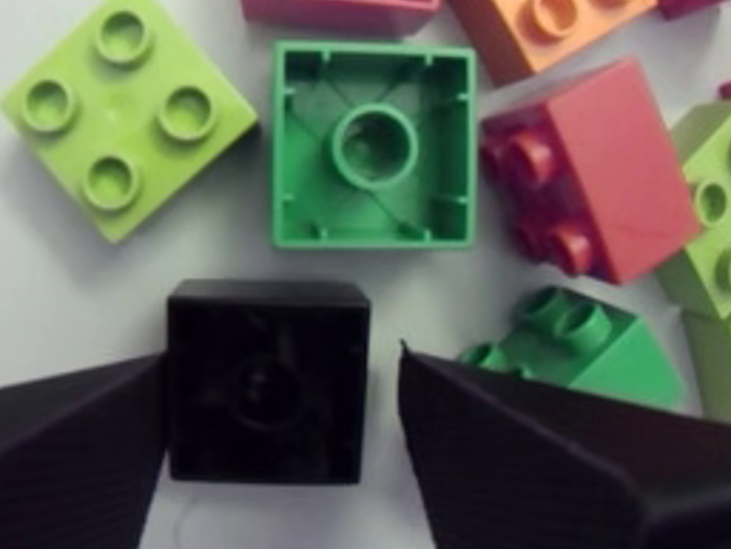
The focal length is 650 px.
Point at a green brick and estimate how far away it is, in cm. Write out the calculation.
Pixel: (126, 112)
Endpoints: (53, 173), (195, 50)
Size in pixels = √((195 - 53)² + (173 - 50)²) = 188 px
Actual size ≈ 3.0 cm
Distance = focal length · actual size / size in pixels = 650 · 3.0 / 188 = 10.4 cm
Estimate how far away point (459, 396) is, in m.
0.080
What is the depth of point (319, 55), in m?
0.096
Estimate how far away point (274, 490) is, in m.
0.122
